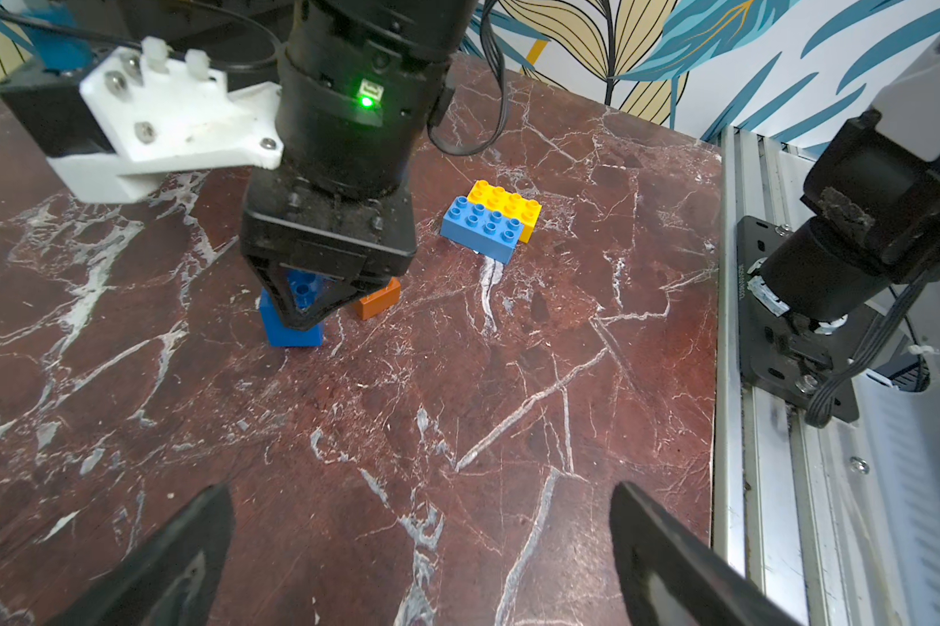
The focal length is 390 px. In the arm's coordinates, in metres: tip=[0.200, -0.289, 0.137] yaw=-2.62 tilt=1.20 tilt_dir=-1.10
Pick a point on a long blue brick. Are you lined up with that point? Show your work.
Long blue brick: at (481, 228)
Spot straight below the gripper: (385, 571)
Error right in the image ≈ 0.068 m
Error up in the image ≈ 0.220 m
Image right, in the arm's axes = (cos(yaw), sin(yaw)) = (cos(-2.62), sin(-2.62)) = (-0.867, -0.498)
Image up, in the arm's axes = (-sin(yaw), cos(yaw)) = (0.498, -0.867)
Move = error right × image right + error up × image up = 0.068 × (-0.867, -0.498) + 0.220 × (0.498, -0.867) = (0.051, -0.225) m
Target = tip + move = (0.200, -0.289) + (0.051, -0.225) = (0.251, -0.514) m
Distance to move = √(0.051² + (-0.225)²) = 0.231 m
Lined up (within 0.02 m)? 0.231 ≥ 0.02, so no
